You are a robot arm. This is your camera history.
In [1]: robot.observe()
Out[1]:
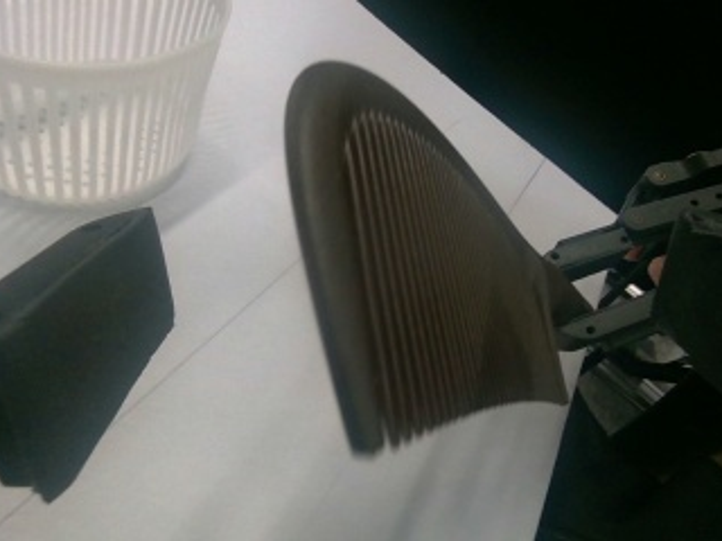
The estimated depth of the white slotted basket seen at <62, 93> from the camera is 19.0 cm.
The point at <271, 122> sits 35.8 cm from the camera.
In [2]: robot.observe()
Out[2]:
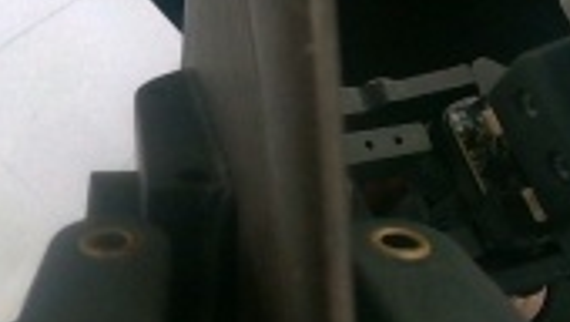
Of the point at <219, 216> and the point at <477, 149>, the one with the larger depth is the point at <477, 149>.
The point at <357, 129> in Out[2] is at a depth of 22.9 cm.
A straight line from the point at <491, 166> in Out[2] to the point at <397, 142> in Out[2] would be 2.8 cm long.
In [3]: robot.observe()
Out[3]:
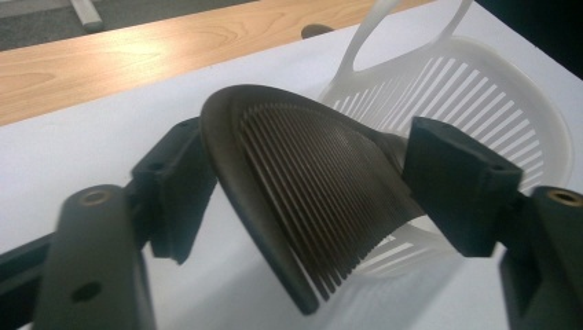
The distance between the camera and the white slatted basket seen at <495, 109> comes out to 17.8 cm.
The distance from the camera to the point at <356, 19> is 37.1 cm.
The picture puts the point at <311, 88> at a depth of 26.2 cm.
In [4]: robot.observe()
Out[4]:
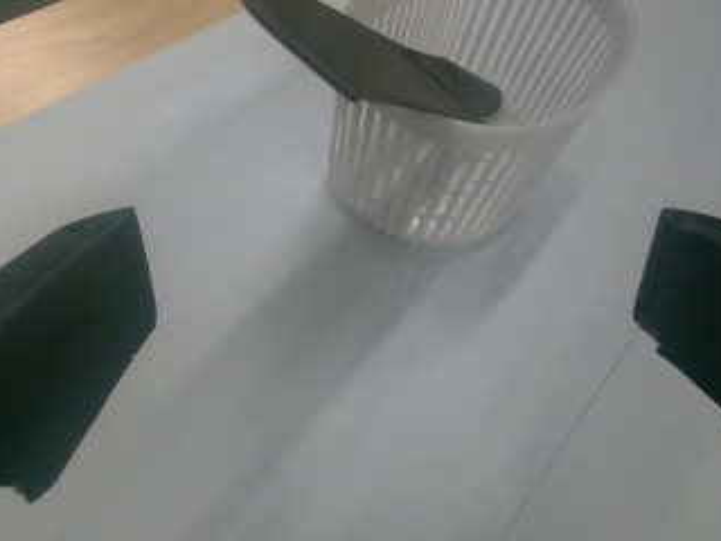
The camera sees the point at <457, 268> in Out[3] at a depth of 20.1 cm.
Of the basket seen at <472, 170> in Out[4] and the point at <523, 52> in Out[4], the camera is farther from the point at <523, 52> in Out[4].
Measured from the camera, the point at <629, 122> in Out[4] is 31.4 cm away.
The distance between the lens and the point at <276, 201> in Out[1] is 31.8 cm.
